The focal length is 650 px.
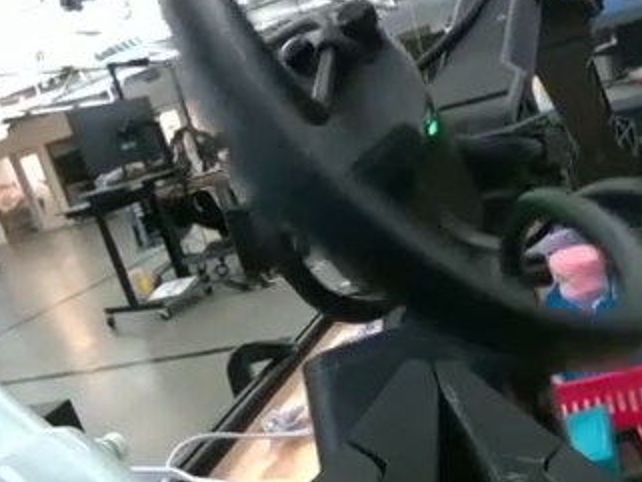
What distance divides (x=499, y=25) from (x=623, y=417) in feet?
0.806

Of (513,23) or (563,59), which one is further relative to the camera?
(563,59)

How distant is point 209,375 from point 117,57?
9.693 feet

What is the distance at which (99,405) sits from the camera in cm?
318.5

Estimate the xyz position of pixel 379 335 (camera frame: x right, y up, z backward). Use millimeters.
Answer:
(14, -22, -149)

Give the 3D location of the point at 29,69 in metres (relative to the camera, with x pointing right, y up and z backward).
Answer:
(-2.116, 1.250, -4.990)

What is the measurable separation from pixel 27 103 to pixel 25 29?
1.799 ft

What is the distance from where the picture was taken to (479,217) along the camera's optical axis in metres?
0.201

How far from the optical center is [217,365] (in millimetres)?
3213

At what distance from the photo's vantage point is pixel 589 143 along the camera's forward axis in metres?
0.564

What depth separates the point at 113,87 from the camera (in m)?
4.932

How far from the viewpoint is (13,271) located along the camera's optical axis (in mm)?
5588

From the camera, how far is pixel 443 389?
0.298 ft

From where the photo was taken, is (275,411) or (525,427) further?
(275,411)

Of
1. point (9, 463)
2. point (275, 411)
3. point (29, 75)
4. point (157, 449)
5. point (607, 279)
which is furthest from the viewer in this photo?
point (29, 75)

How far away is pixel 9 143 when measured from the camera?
529.8cm

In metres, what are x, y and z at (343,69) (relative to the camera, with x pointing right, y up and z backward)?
(0.007, 0.049, -0.189)

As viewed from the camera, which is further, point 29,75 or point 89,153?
point 29,75

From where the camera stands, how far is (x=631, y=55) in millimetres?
1183

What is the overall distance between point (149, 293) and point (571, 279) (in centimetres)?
432.7

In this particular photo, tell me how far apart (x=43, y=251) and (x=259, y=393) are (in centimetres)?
538.0

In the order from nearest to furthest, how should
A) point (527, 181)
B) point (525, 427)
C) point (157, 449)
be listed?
point (525, 427)
point (527, 181)
point (157, 449)

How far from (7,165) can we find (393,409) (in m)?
5.836
